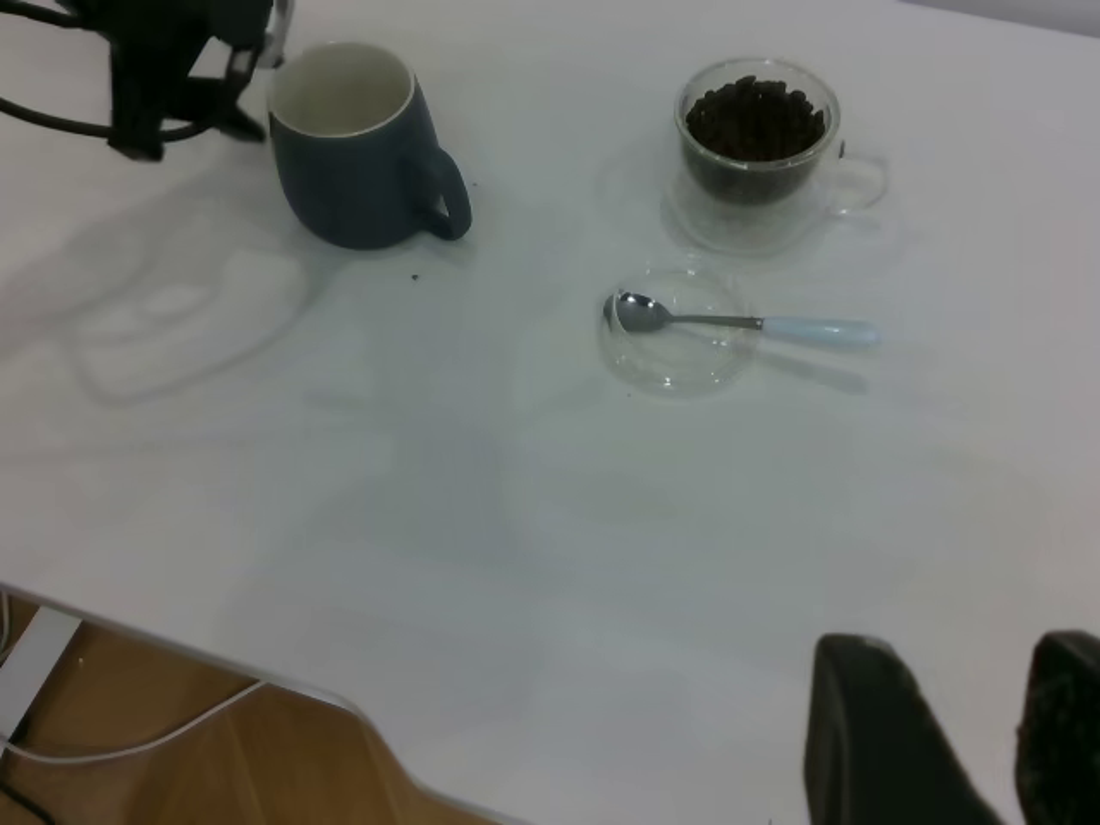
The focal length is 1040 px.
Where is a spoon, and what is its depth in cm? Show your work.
Pixel: (640, 313)
Opposite edges: (603, 310), (878, 330)
Size in the image = sqrt((878 - 603)**2 + (330 - 310)**2) = 276 px
Real size ~ 14.8 cm
Depth = focal length * real size / size in the image = 1040 * 14.8 / 276 = 55.8 cm
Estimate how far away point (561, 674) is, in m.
0.475
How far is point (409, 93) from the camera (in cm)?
54.7
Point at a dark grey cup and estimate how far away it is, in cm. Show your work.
Pixel: (365, 167)
Opposite edges: (284, 190), (430, 122)
Size in the image = sqrt((430 - 284)**2 + (190 - 122)**2) = 161 px
Real size ~ 9.4 cm
Depth = focal length * real size / size in the image = 1040 * 9.4 / 161 = 60.7 cm
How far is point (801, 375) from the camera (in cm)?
55.4
